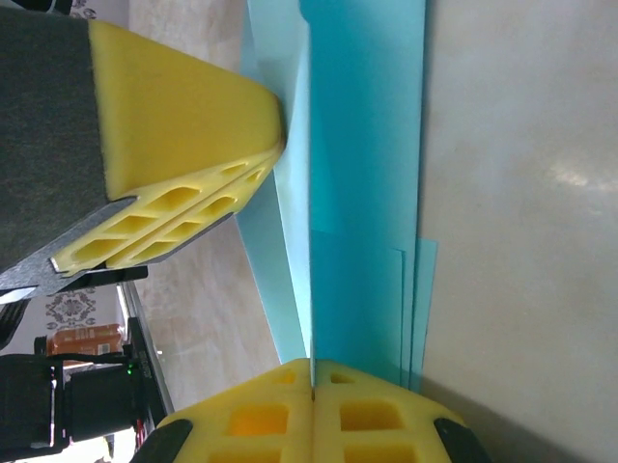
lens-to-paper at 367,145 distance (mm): 89
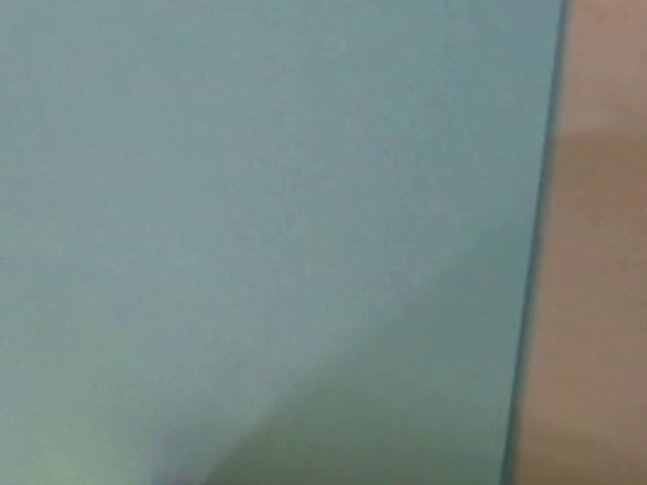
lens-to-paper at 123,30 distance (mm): 79
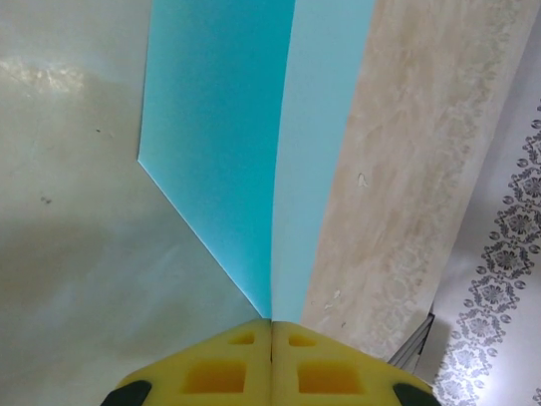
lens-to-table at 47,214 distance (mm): 80
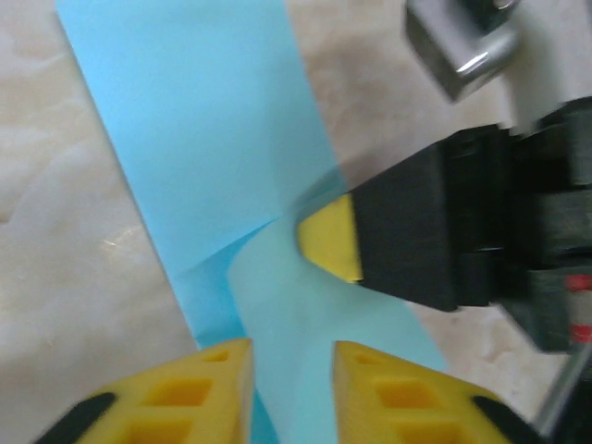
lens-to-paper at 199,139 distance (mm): 147
